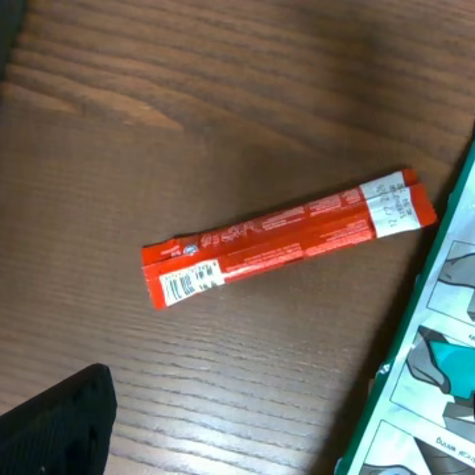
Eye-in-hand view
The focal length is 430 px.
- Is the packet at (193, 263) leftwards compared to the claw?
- yep
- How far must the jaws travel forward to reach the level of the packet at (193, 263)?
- approximately 0.13 m
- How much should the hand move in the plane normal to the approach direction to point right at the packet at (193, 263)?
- left by 0.05 m / down by 0.04 m
